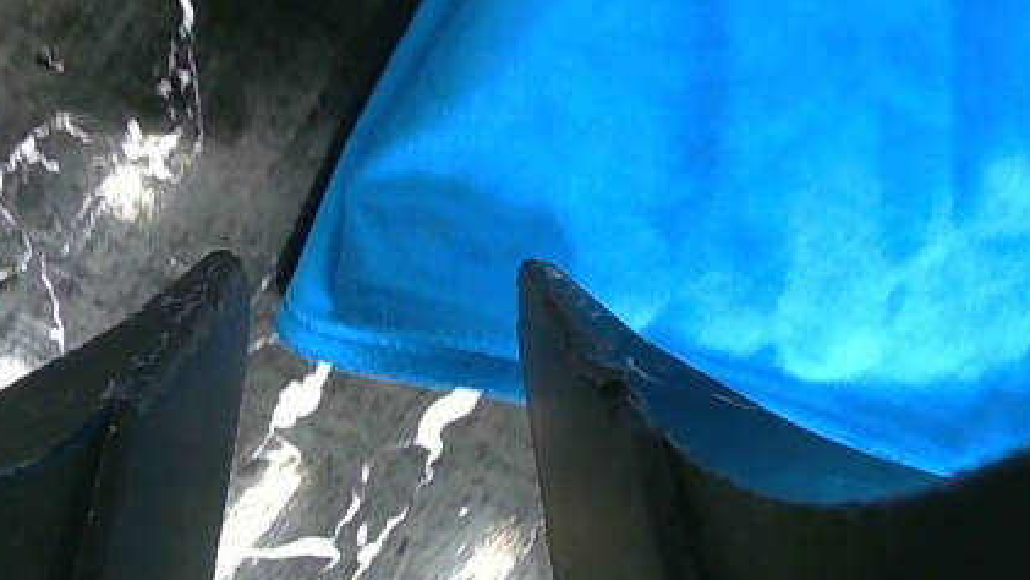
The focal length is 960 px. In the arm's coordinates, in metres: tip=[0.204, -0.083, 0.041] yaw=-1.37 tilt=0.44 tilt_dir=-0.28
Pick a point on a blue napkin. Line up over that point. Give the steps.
Blue napkin: at (791, 45)
Where the gripper would land: (355, 194)
Error right in the picture ≈ 0.084 m
Error up in the picture ≈ 0.024 m
Picture right, in the arm's axes = (cos(yaw), sin(yaw)) = (cos(-1.37), sin(-1.37)) = (0.199, -0.980)
Picture up, in the arm's axes = (-sin(yaw), cos(yaw)) = (0.980, 0.199)
Move = error right · picture right + error up · picture up = 0.084 · (0.199, -0.980) + 0.024 · (0.980, 0.199) = (0.040, -0.078) m
Target = tip + move = (0.204, -0.083) + (0.040, -0.078) = (0.244, -0.161) m
Length of the move = √(0.040² + (-0.078)²) = 0.088 m
Already lined up (within 0.02 m)? 0.088 ≥ 0.02, so no
